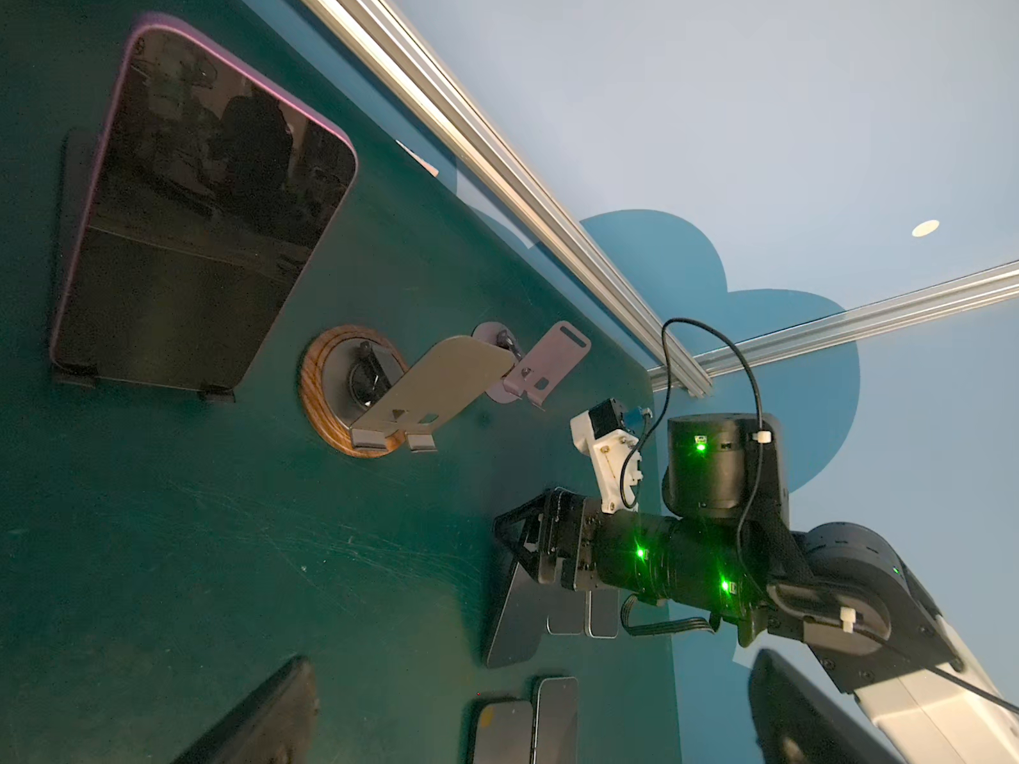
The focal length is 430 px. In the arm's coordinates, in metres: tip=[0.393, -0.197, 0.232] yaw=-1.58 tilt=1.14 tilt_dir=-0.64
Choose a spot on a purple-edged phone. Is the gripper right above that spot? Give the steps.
Purple-edged phone: at (223, 168)
Where the gripper would land: (186, 636)
Gap right in the picture ~ -0.059 m, after correcting for the viewing angle (in raw pixels, the point is right of the landing spot)
Gap up in the picture ~ 0.149 m
Picture right, in the arm's axes = (cos(yaw), sin(yaw)) = (cos(-1.58), sin(-1.58)) = (-0.009, -1.000)
Picture up, in the arm's axes = (-sin(yaw), cos(yaw)) = (1.000, -0.009)
Move = gap right * picture right + gap up * picture up = -0.059 * (-0.009, -1.000) + 0.149 * (1.000, -0.009) = (0.150, 0.058) m
New position = tip + move = (0.393, -0.197) + (0.150, 0.058) = (0.543, -0.139) m
Distance to move = sqrt(0.150**2 + 0.058**2) = 0.161 m
Lined up (within 0.02 m)? 0.161 >= 0.02, so no
